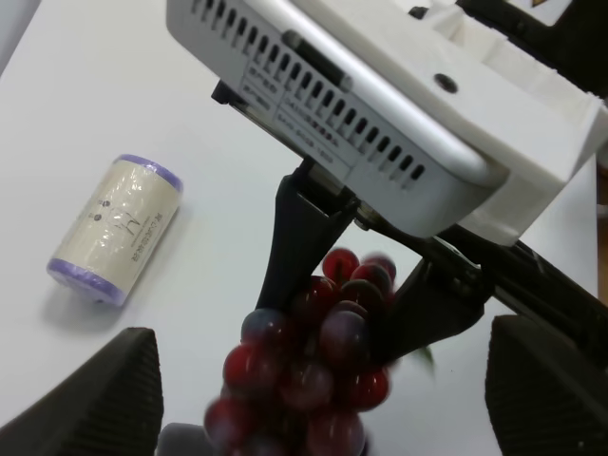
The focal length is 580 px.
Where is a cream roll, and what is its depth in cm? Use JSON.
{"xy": [115, 228], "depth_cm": 46.2}
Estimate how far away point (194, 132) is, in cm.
56.6
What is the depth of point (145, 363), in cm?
11.0
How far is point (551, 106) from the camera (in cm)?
14.1
